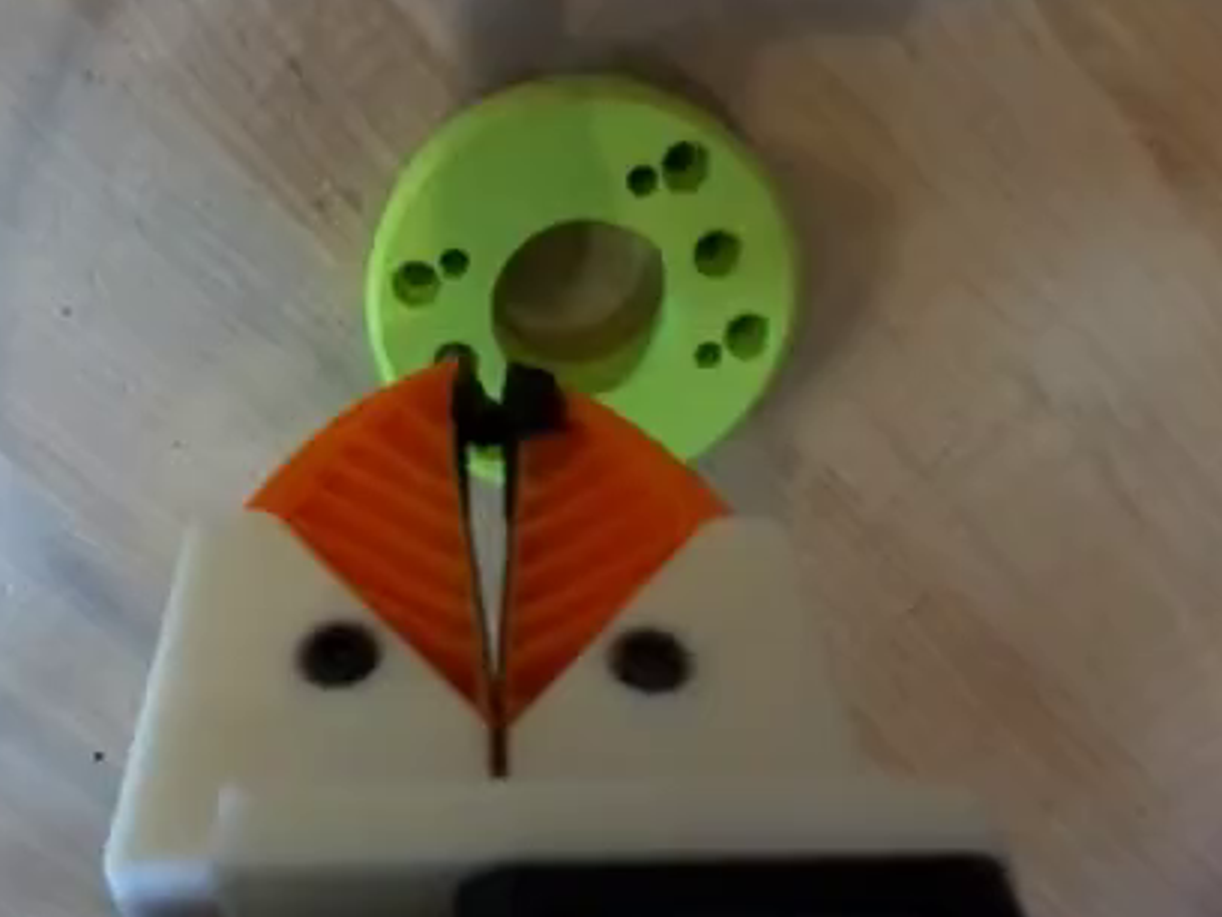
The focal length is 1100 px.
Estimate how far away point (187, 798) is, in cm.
11.9
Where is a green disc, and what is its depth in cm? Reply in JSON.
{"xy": [582, 250], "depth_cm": 24.1}
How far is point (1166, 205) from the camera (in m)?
0.247
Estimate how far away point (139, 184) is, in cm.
23.6
